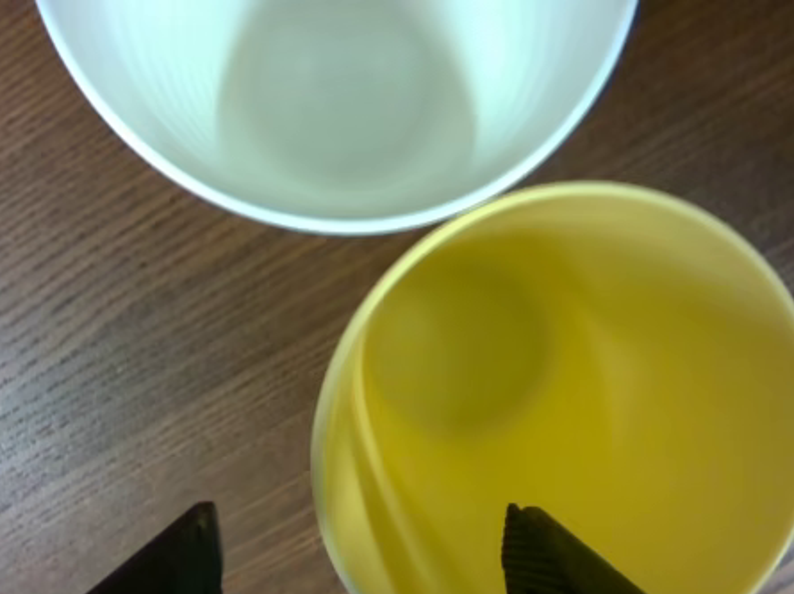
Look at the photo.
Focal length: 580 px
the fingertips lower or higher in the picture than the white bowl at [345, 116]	lower
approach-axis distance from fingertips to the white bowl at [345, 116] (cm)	9.2
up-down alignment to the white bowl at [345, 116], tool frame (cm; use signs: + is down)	-5.6
